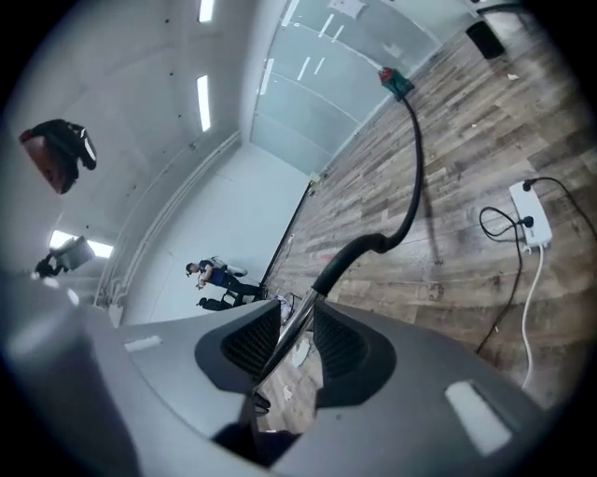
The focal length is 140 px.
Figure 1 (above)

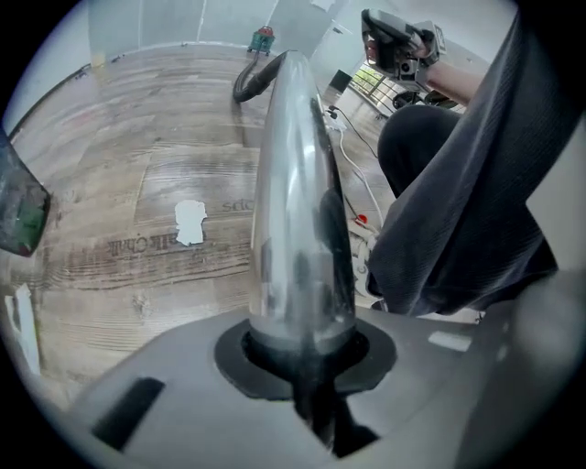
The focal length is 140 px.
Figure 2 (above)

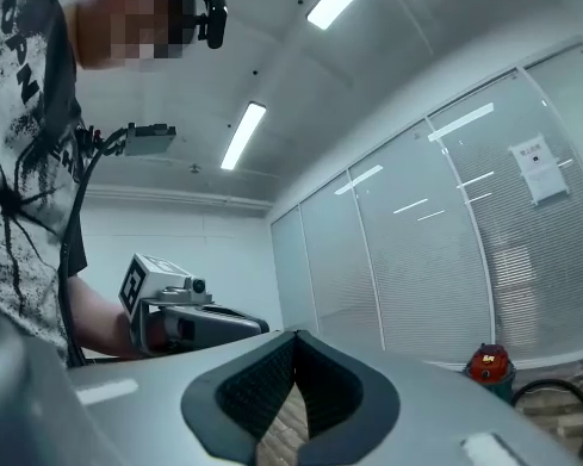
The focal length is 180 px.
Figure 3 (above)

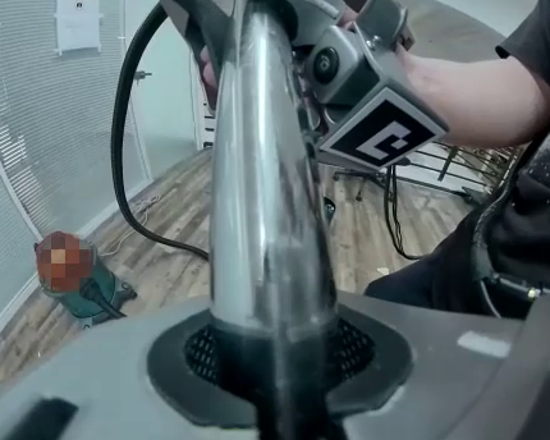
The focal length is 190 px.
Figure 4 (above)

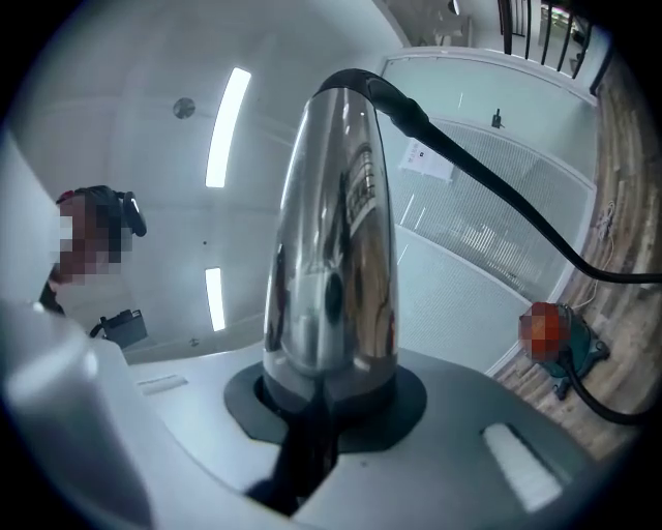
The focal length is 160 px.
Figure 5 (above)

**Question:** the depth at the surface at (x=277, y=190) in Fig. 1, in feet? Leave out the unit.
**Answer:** 13

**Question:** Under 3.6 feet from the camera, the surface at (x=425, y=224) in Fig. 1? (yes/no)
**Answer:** yes

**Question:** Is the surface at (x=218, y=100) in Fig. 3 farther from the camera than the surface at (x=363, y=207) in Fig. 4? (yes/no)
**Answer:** yes

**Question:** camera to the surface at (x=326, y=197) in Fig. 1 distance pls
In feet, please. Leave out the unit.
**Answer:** 7

